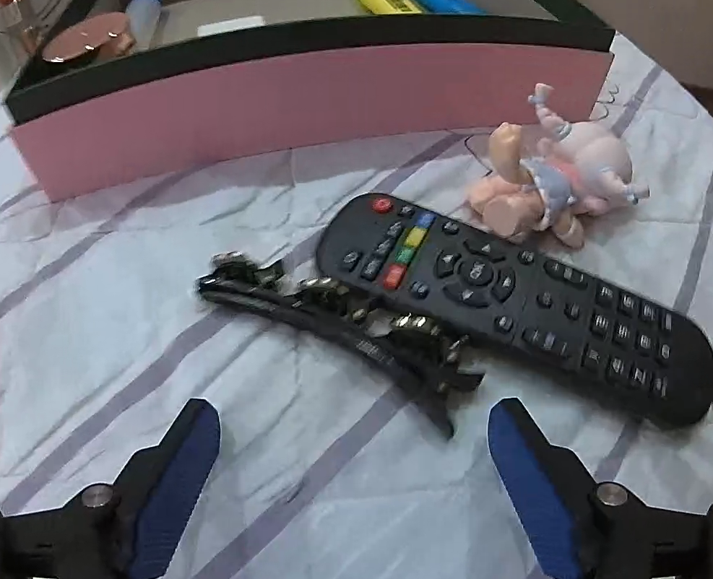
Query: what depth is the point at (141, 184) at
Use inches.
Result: The camera is 6.7 in from the point at (141, 184).
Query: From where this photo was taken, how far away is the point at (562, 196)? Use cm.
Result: Around 15.0 cm.
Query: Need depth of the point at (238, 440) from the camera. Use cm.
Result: The camera is 11.8 cm from the point at (238, 440).
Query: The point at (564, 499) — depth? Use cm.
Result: 7.2 cm.
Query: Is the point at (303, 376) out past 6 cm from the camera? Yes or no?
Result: Yes.
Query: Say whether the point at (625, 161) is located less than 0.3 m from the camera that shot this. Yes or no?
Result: Yes.
